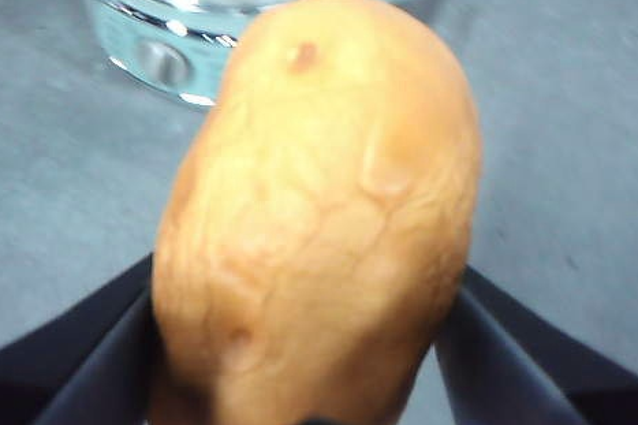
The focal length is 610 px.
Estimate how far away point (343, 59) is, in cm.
9.2
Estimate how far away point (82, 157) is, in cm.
46.8
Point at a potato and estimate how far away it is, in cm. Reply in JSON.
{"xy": [319, 230], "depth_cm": 8.3}
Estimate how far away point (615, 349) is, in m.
0.43
